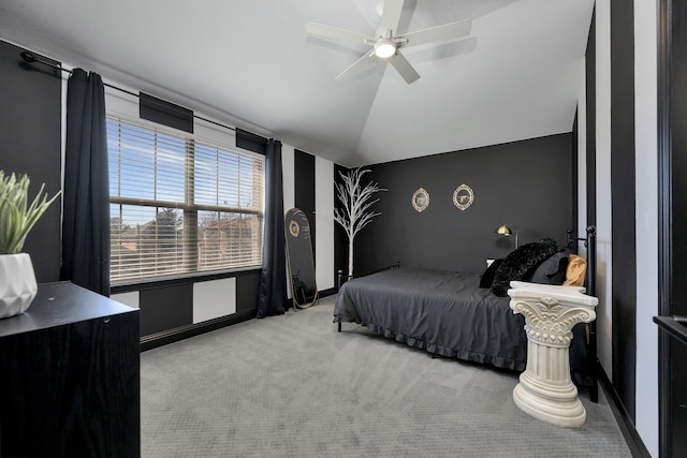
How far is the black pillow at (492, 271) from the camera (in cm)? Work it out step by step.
Edge pixels: (496, 258), (483, 288)
Actual size ≈ 34.3 cm
Size in pixels = √((496 - 483)² + (288 - 258)²) = 33 px
Focal length ≈ 280 px
Depth = focal length · actual size / size in pixels = 280 · 34.3 / 33 = 291.0 cm
